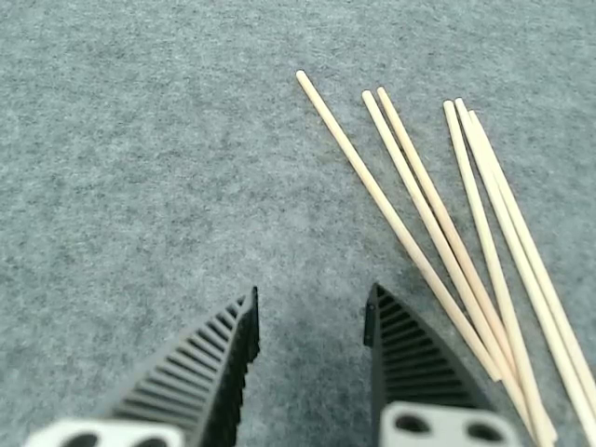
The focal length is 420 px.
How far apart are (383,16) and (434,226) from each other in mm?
171

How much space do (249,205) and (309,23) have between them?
149 mm

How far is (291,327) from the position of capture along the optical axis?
182mm

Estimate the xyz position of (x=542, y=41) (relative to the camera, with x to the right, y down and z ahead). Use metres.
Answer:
(0.171, -0.127, 0.294)

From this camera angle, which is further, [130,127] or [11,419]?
[130,127]

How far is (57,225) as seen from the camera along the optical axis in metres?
0.20

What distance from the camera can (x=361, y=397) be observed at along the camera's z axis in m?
0.17

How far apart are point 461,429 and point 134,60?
0.26 metres

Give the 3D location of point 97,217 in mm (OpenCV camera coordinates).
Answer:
(-96, -3, 202)

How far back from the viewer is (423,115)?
250mm

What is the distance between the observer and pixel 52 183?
0.21 m

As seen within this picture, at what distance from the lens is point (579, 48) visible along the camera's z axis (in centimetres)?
29.4

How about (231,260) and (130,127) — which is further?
(130,127)

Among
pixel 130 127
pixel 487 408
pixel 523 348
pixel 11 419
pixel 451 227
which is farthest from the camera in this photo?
pixel 130 127

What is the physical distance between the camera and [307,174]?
0.22m

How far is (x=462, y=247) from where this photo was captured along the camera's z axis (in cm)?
20.4

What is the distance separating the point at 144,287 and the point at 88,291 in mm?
24

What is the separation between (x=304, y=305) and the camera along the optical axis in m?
0.19

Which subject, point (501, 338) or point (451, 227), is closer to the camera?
point (501, 338)

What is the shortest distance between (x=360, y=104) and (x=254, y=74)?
67 mm

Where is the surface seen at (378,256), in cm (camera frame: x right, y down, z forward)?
(3.9, 1.6, 20.2)

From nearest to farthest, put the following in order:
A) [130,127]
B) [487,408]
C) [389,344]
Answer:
[487,408] < [389,344] < [130,127]

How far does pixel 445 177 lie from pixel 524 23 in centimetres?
16.2
